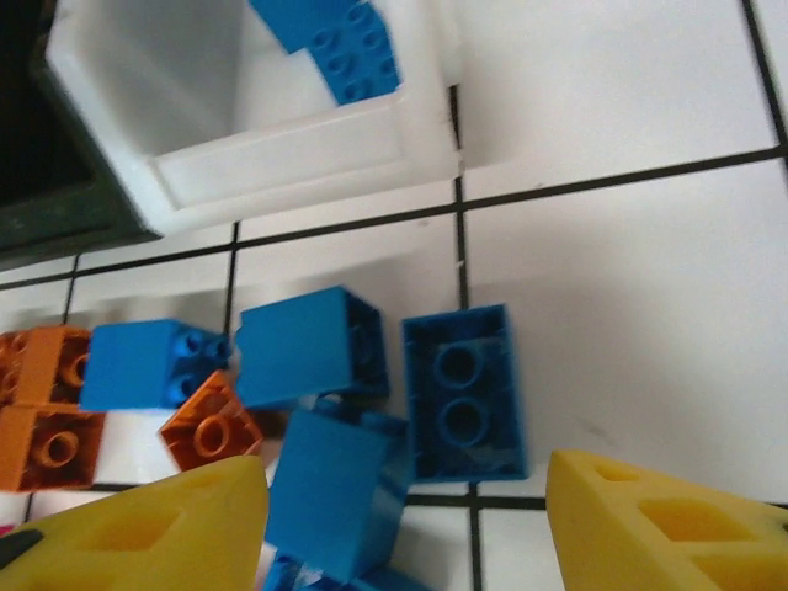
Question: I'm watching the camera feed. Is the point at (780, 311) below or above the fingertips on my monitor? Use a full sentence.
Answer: In the photo, the point at (780, 311) is above the fingertips.

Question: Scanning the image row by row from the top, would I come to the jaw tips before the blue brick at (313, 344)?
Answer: No.

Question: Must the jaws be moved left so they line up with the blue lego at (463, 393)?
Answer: no

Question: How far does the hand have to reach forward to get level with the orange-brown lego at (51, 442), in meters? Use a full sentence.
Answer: In the pointing direction, the distance still to close between the jaws and the orange-brown lego at (51, 442) is 0.080 m.

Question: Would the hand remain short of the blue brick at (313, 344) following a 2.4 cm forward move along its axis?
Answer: yes

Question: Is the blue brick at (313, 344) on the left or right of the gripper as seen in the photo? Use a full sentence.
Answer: The side of the gripper that the blue brick at (313, 344) is on is the left.

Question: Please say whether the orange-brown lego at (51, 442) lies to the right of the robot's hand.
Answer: no

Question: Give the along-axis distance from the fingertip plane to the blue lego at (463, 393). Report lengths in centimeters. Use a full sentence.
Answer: The forward offset of the blue lego at (463, 393) from the gripper's fingertips along the gripper's pointing direction is 4.6 cm.

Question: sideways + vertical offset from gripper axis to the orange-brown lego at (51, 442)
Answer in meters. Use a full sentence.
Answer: The alignment correction needed for the orange-brown lego at (51, 442) in the tool frame is 0.141 m to the left and 0.066 m down.

